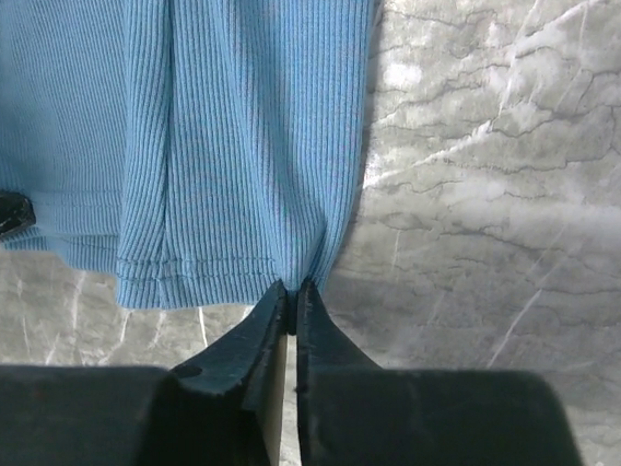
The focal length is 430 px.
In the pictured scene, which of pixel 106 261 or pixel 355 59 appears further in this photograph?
pixel 106 261

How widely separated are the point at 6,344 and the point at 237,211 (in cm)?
19.1

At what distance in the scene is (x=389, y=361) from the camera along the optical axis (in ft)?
0.494

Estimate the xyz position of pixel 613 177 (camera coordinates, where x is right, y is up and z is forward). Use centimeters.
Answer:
(7.6, 1.4, 10.7)

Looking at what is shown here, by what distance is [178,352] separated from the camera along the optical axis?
0.623 ft

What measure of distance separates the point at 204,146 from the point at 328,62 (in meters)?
0.049

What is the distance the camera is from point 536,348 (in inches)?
5.09

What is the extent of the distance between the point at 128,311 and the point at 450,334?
0.138 metres

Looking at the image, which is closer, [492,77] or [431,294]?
[492,77]

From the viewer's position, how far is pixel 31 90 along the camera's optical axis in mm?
164

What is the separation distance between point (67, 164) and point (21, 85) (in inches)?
1.34

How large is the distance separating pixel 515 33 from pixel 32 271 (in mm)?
224

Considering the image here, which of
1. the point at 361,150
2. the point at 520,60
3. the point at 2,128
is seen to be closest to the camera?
the point at 520,60

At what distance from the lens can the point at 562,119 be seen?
0.106 meters

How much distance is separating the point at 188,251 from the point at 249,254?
2.2 cm

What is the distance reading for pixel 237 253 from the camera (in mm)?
152

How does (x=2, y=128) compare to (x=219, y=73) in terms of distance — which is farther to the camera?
(x=2, y=128)

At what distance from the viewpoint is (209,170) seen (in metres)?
0.144

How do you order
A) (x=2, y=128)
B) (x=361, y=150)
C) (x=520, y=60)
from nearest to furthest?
1. (x=520, y=60)
2. (x=361, y=150)
3. (x=2, y=128)

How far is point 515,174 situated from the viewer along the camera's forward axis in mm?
115

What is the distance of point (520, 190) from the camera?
116 mm

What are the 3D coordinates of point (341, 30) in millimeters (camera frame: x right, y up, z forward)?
(8, 54, 115)

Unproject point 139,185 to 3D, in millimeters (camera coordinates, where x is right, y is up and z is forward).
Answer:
(-58, 16, 146)
